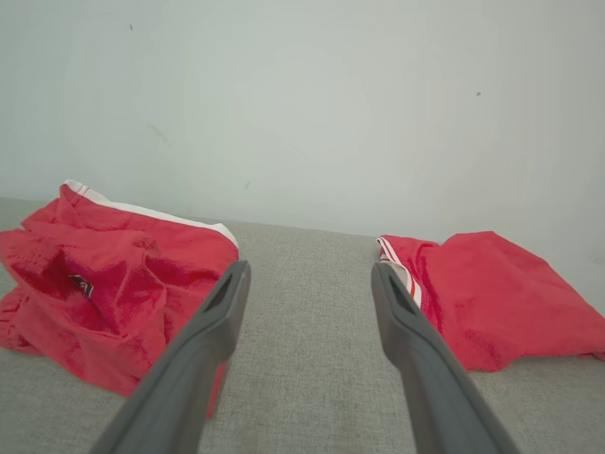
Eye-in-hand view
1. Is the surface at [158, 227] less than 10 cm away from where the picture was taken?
No
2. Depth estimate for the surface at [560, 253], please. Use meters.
0.597 m
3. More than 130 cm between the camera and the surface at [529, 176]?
No
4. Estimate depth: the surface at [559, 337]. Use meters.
0.235 m
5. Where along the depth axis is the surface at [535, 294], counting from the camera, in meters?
0.274 m
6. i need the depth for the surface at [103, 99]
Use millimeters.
565 mm
